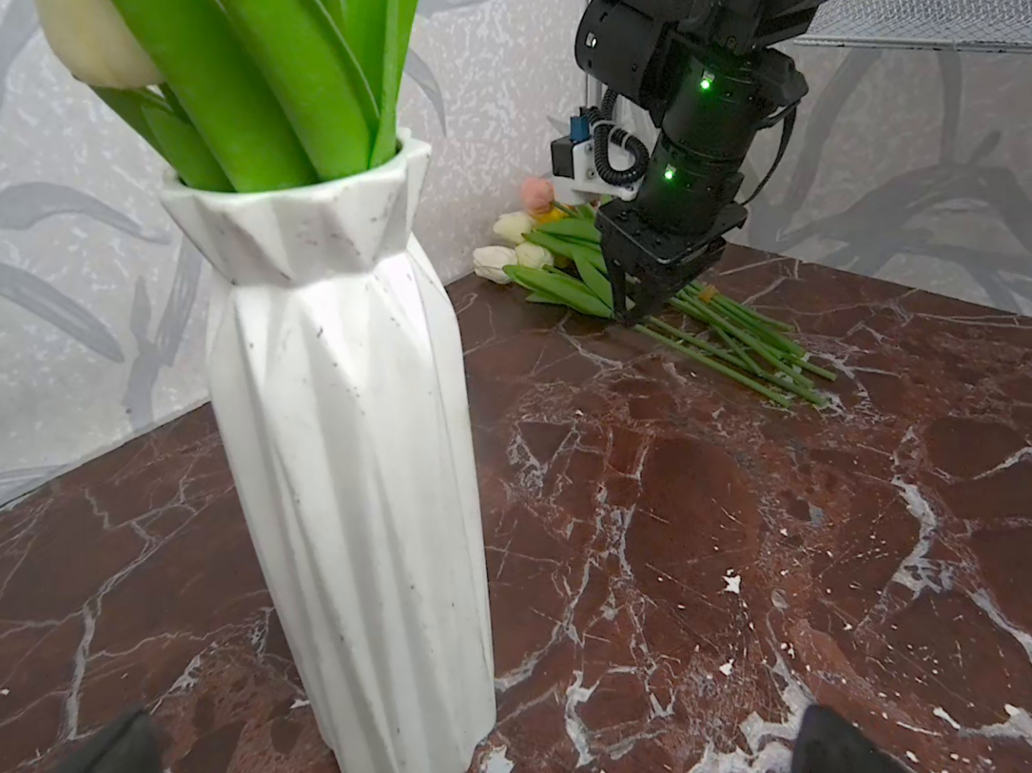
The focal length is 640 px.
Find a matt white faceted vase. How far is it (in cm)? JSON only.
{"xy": [357, 454], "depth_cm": 17.5}
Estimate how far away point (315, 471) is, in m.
0.17
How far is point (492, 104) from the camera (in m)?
0.70
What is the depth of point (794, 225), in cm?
70.6
